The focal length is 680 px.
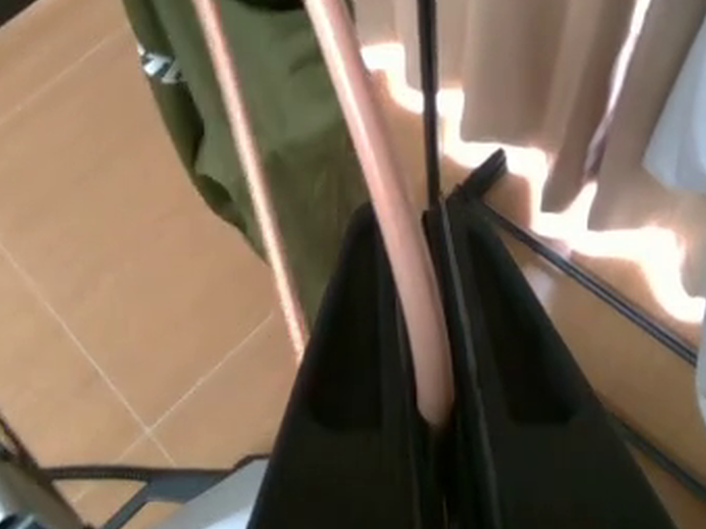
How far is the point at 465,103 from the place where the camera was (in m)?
1.237

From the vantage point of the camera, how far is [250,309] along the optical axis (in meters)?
1.316

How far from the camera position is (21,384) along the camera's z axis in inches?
53.05

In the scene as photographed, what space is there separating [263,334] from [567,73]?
0.702 metres

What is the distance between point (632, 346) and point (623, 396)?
0.286 feet

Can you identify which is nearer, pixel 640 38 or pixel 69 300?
pixel 640 38

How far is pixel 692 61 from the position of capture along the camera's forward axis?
737mm

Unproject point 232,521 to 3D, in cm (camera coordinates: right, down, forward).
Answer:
(-15.3, 32.8, 88.1)

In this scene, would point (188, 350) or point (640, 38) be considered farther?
point (188, 350)

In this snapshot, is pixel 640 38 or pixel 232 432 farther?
pixel 232 432

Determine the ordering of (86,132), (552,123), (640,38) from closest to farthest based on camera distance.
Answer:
1. (640,38)
2. (552,123)
3. (86,132)

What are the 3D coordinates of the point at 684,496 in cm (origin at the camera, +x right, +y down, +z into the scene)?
(50.6, 35.5, 103.6)

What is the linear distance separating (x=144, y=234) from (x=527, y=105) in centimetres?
80.7

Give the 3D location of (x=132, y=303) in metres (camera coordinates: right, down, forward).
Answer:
(-0.438, 0.077, 1.370)

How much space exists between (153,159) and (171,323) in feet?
1.284

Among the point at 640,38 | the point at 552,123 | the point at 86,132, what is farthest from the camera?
the point at 86,132

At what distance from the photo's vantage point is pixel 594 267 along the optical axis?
3.979 feet

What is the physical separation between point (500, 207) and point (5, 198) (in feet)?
3.556

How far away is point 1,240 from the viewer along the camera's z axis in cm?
148.7

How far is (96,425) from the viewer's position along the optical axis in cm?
128.5

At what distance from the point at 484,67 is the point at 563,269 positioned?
385 mm

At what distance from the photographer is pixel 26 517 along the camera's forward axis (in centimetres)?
40.1

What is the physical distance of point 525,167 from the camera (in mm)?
1323
